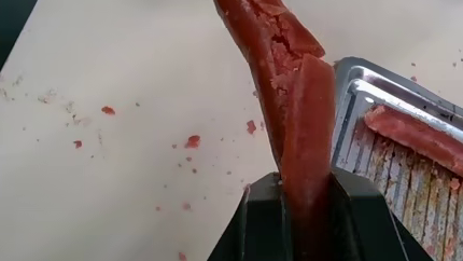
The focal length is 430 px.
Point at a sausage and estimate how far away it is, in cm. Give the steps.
Pixel: (409, 132)
Edges: (435, 161), (448, 135)
Span in pixels = √((448 - 435)² + (161 - 135)²) = 29 px
Physical span ≈ 1.6 cm
Depth = focal length · physical span / span in pixels = 430 · 1.6 / 29 = 23.7 cm
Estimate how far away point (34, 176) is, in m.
0.170
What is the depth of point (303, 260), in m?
0.080
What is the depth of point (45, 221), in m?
0.163
